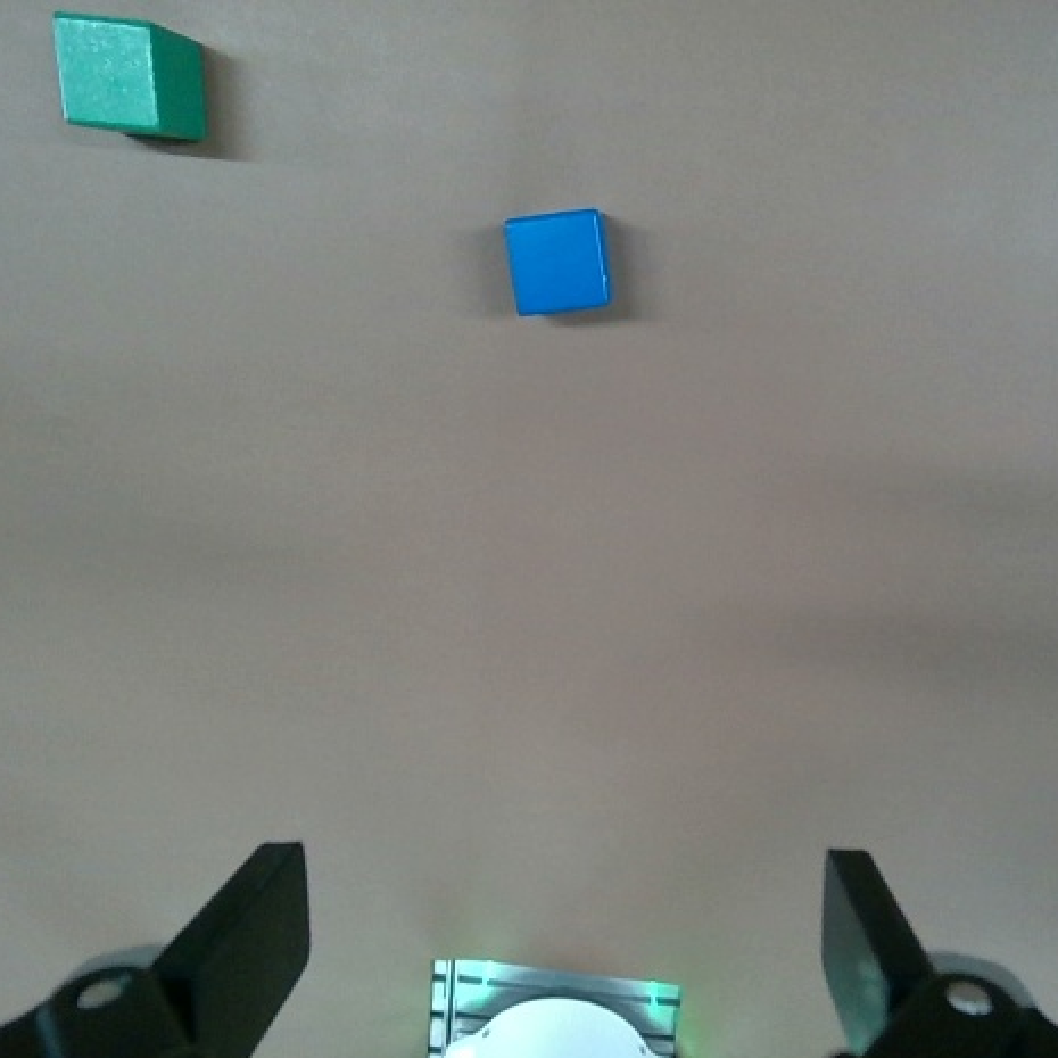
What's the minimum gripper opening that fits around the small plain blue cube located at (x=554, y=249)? 5.1 cm
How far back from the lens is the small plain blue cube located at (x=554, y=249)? 46.1 cm
